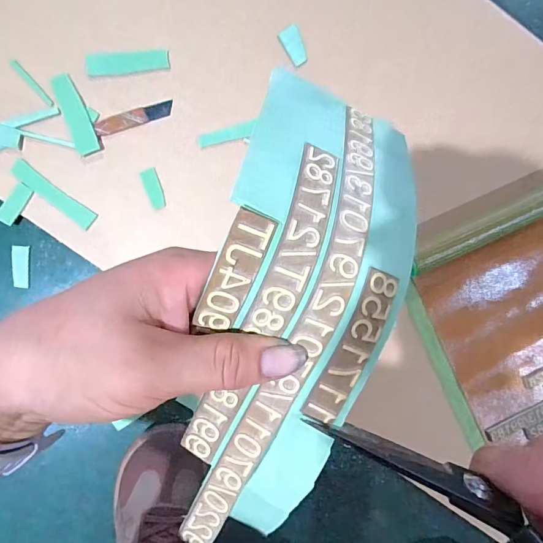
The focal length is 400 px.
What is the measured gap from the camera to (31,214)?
457mm

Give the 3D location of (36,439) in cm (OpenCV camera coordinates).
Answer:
(-10.3, 7.4, 17.4)

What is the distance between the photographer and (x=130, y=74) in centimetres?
46.0

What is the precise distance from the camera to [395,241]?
0.555 feet

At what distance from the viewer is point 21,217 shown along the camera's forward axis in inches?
17.97

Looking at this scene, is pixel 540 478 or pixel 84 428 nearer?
pixel 540 478

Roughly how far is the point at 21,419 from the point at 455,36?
0.57 metres

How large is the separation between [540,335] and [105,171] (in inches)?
22.49

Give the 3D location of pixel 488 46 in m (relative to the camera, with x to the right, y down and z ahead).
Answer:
(0.264, -0.275, 0.484)

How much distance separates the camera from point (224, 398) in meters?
0.17

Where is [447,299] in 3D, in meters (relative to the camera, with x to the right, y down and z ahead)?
(0.215, 0.034, 0.488)

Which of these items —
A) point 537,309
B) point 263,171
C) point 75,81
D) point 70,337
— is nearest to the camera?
point 70,337

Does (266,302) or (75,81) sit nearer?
(266,302)

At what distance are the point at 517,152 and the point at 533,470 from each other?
1.511 feet

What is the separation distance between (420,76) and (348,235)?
42.3 cm

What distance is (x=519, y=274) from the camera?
0.49 metres

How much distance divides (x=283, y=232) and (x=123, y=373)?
74 mm

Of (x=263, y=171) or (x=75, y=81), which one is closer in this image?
(x=263, y=171)

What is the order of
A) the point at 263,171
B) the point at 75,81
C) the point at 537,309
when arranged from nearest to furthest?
the point at 263,171 < the point at 75,81 < the point at 537,309

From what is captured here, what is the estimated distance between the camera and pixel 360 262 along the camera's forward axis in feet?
0.52

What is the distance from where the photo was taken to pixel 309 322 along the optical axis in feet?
0.51

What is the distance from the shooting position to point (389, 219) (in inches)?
6.73

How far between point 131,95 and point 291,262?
405mm
